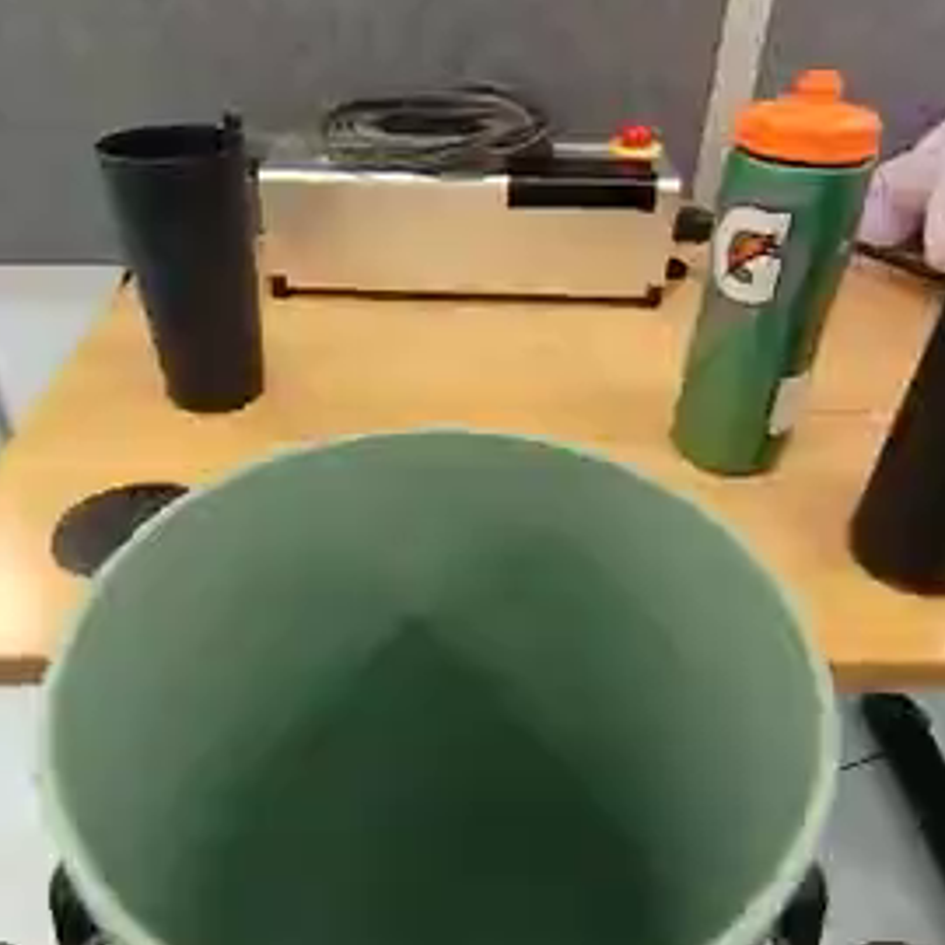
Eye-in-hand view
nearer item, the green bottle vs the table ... the green bottle
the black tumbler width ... 3.2 inches
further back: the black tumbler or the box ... the box
